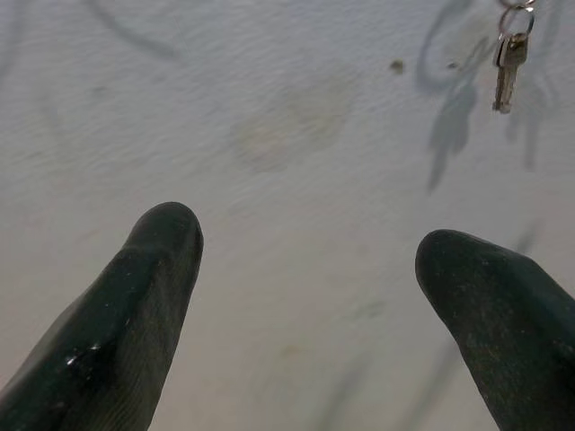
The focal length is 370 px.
> Point column 448, row 73 is how far from the camera? In mm, please. No need to be exact. Just the number.
202
> What's the camera depth reading for point column 396, row 127? In mm, please. No need to be exact. Just the number.
213
> In this picture, how far from the camera is point column 146, row 304? In mm, please. No need to be exact. Just the number.
64
